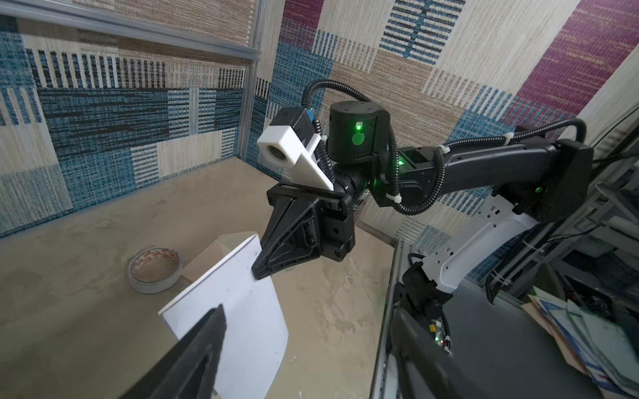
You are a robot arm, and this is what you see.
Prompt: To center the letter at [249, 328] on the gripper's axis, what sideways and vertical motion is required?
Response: Left by 0.050 meters and down by 0.105 meters.

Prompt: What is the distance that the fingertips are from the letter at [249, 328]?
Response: Approx. 0.135 meters.

